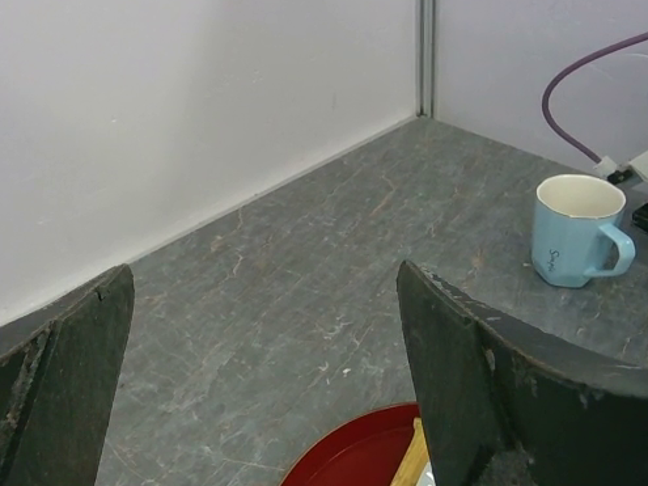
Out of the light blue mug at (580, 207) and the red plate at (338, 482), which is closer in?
the red plate
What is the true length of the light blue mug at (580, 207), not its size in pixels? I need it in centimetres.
12.1 cm
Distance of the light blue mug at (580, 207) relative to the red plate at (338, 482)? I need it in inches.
15.3 in
